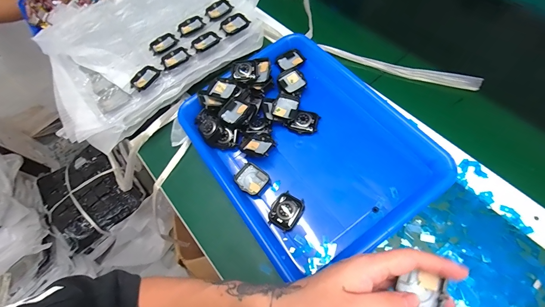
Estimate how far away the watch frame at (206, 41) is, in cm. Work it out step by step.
Edge pixels: (193, 48), (217, 34)
True size ~ 4.5 cm
Size in the image = sqrt((217 - 193)**2 + (48 - 34)**2) = 28 px
Focal length ~ 280 px
Depth = focal length * true size / size in the image = 280 * 4.5 / 28 = 45.0 cm
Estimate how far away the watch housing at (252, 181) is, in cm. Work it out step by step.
Edge pixels: (239, 170), (262, 189)
True size ~ 4.1 cm
Size in the image = sqrt((262 - 239)**2 + (189 - 170)**2) = 30 px
Depth = focal length * true size / size in the image = 280 * 4.1 / 30 = 38.3 cm
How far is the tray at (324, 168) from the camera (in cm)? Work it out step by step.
Edge pixels: (254, 54), (379, 244)
True size ~ 32.0 cm
Size in the image = sqrt((379 - 254)**2 + (244 - 54)**2) = 227 px
Depth = focal length * true size / size in the image = 280 * 32.0 / 227 = 39.5 cm
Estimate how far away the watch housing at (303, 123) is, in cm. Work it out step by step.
Edge pixels: (286, 124), (317, 124)
True size ~ 4.5 cm
Size in the image = 317 - 286 = 31 px
Depth = focal length * true size / size in the image = 280 * 4.5 / 31 = 40.6 cm
